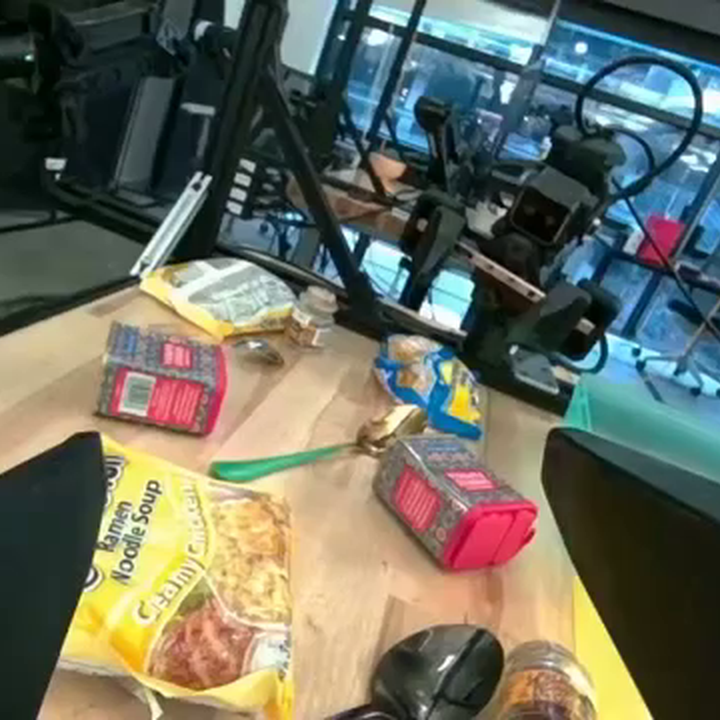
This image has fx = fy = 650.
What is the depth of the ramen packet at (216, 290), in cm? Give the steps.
Physical size ≈ 12.5 cm
Edge pixels: (172, 266), (283, 327)
Size in pixels = √((283 − 172)² + (327 − 266)²) = 127 px
Depth = focal length × physical size / size in pixels = 650 × 12.5 / 127 = 64.0 cm
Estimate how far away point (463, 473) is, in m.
0.417
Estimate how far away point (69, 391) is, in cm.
44.2
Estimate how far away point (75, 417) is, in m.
0.417
